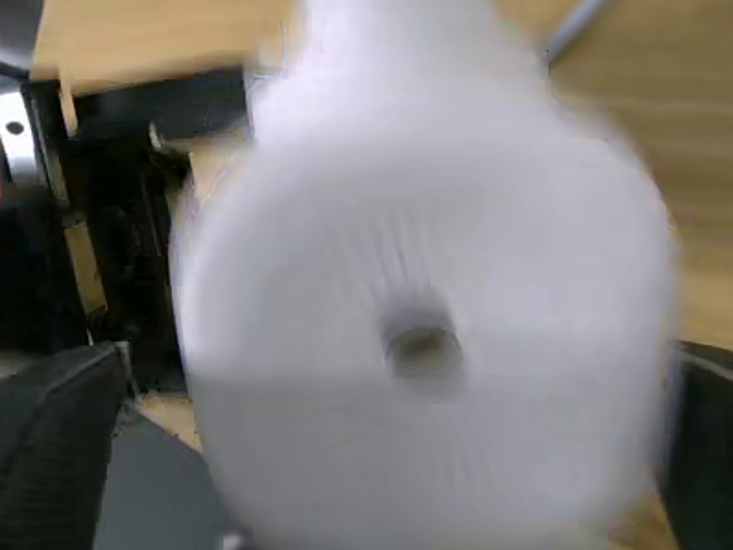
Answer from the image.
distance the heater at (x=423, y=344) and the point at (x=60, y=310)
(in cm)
9.2 cm.
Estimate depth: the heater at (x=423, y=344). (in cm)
8.4 cm.
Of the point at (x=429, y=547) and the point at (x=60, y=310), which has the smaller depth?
The point at (x=429, y=547).
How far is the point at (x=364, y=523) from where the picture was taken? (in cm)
8.0 cm.
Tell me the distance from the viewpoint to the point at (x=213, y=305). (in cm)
7.8 cm.
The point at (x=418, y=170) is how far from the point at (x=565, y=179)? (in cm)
1.5 cm.
